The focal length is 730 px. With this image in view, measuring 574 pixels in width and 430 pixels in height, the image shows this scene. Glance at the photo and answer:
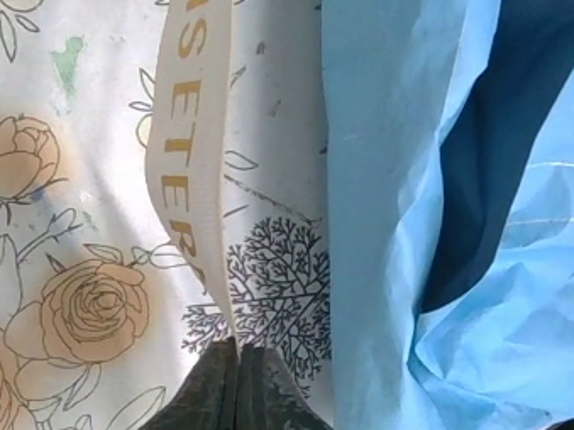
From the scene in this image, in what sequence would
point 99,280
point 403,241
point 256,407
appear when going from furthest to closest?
1. point 99,280
2. point 403,241
3. point 256,407

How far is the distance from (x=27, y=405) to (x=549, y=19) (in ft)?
0.469

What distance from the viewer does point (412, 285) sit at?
150 millimetres

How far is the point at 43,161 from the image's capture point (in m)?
0.160

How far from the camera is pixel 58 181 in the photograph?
163 millimetres

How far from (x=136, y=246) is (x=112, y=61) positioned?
0.043m

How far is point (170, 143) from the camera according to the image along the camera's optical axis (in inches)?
5.34

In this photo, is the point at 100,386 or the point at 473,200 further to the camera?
the point at 100,386

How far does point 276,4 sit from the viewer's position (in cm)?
18.0

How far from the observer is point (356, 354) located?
0.529 feet

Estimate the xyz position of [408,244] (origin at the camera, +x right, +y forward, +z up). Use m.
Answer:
(0.024, 0.147, -0.006)

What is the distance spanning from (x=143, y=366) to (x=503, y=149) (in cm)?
9.9

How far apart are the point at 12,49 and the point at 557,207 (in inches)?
5.15

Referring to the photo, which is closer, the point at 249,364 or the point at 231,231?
the point at 249,364

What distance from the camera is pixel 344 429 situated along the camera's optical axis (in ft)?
0.558

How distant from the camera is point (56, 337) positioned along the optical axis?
0.551 feet

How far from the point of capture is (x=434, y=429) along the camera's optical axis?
171mm

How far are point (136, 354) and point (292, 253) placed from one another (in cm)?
4.8

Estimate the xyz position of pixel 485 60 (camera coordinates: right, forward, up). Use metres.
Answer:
(0.037, 0.139, 0.029)

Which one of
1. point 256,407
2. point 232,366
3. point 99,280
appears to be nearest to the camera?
point 256,407

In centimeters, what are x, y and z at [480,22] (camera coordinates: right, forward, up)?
(3.5, 13.7, 3.5)
